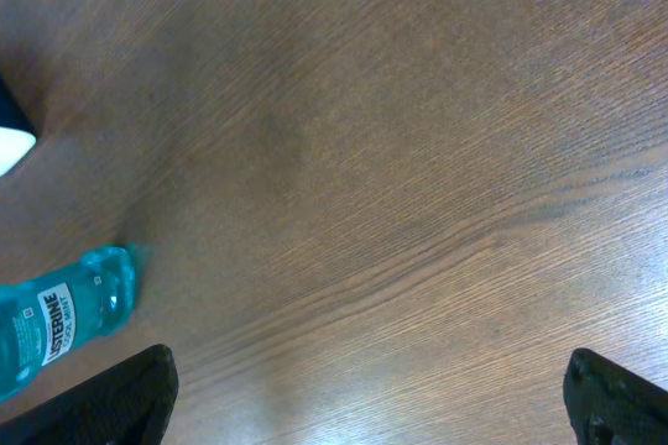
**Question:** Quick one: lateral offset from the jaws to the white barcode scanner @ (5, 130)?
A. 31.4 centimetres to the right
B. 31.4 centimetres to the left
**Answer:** B

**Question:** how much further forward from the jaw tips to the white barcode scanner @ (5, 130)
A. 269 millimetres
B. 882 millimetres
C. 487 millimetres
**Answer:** A

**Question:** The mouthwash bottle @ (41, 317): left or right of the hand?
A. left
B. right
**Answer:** A

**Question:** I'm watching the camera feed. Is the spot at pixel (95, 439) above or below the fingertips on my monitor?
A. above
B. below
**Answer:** B

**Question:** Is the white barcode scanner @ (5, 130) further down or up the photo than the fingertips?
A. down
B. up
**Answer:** B

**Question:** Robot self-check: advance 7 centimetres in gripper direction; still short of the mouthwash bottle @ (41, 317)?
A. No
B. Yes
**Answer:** B

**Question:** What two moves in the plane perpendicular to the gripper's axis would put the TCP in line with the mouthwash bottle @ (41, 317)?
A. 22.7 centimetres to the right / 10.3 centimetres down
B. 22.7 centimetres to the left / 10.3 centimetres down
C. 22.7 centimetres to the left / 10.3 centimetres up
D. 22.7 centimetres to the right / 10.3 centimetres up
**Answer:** B

